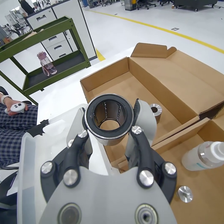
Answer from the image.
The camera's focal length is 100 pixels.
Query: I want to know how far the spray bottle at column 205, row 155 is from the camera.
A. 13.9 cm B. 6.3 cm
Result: A
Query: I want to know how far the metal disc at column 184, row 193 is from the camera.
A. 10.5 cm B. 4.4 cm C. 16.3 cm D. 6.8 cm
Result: C
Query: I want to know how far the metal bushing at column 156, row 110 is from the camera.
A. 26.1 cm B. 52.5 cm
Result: A
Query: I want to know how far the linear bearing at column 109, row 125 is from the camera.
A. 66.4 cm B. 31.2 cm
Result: B
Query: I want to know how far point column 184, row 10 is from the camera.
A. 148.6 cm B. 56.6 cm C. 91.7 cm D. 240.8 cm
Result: D
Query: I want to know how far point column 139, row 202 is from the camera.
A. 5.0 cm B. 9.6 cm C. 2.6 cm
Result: A
